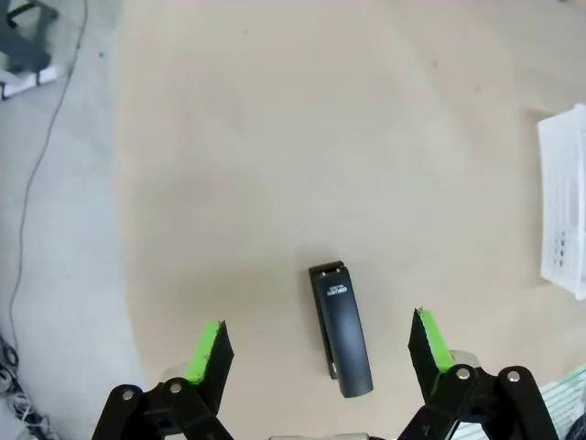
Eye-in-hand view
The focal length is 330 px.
### If I'm looking through this camera, how far away is the spot at pixel 329,386, in millimeters? Digits only.
318

### Tell me the distance from the viewpoint to the spot at pixel 358,301. Give it in millimeters. Digits only.
311

### From the camera, how far is the spot at pixel 86,413, in millimeters? Digits only.
1209

### Length of the straight line joining the spot at pixel 86,413 and the spot at pixel 358,301, in millimeters? Digits only.
1632

### How far is the spot at pixel 463,86 located from the spot at pixel 123,380, in millimeters? Digits only.
1540

